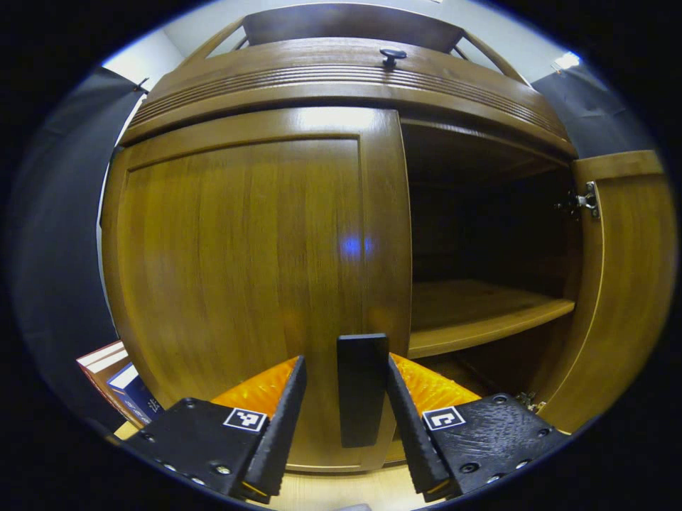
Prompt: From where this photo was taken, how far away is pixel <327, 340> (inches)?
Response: 5.5in

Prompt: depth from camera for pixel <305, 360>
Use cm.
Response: 14.0cm

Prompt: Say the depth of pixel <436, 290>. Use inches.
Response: 13.8in

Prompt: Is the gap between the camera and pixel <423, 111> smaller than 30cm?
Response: yes

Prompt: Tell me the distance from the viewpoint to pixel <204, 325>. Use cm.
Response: 13.5cm

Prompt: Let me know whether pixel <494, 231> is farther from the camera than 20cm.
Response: yes

